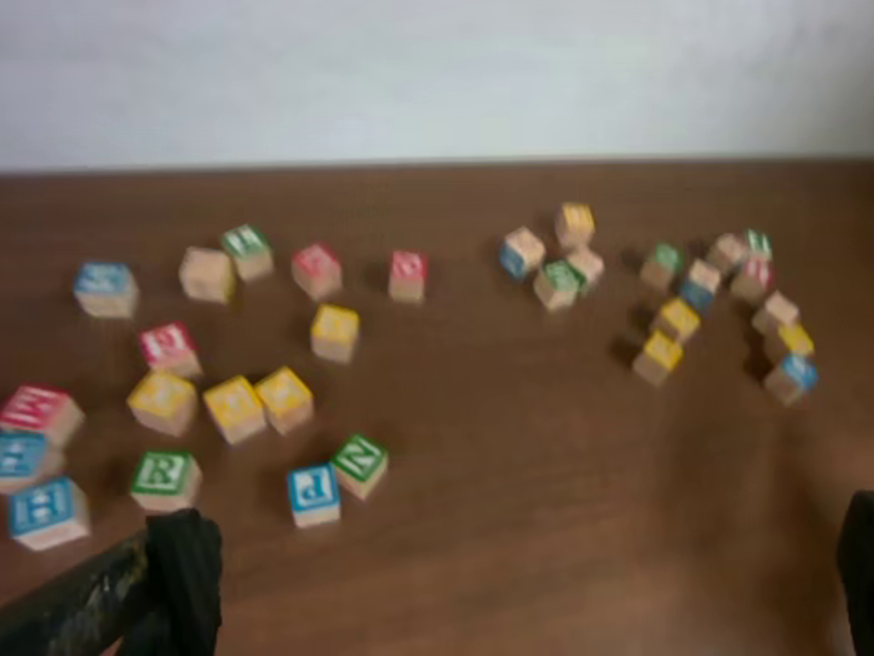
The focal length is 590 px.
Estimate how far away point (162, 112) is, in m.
0.543
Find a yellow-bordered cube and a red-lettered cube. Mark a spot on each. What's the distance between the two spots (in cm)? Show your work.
Yellow-bordered cube: pixel (159, 394), depth ≈ 41.6 cm
Red-lettered cube: pixel (42, 410), depth ≈ 39.2 cm
Gap in the image plane ≈ 6.5 cm
Depth gap = 41.6 - 39.2 = 2.4 cm
Distance = √(gap in the image plane² + depth gap²) = √(6.5² + 2.4²) = 6.9 cm
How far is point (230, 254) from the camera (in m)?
0.511
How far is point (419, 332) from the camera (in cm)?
53.6
